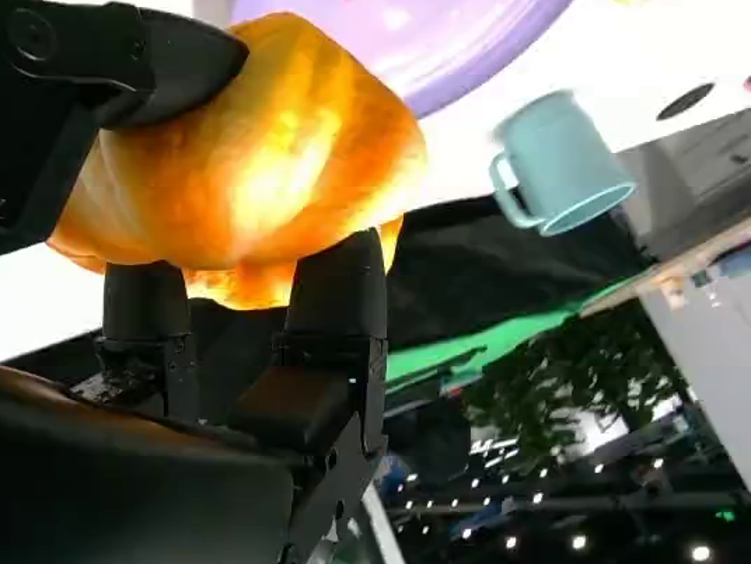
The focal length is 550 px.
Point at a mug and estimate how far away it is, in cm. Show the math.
Position in the image: (556, 166)
Edge pixels: (513, 113), (585, 222)
Apparent size = √((585 − 513)² + (222 − 113)²) = 131 px
Actual size ≈ 11.1 cm
Depth = focal length × actual size ÷ apparent size = 550 × 11.1 ÷ 131 = 46.6 cm
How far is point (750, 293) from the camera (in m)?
2.038
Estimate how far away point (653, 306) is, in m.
2.550
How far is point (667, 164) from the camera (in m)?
1.953
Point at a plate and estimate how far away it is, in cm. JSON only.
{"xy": [414, 35], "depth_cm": 29.4}
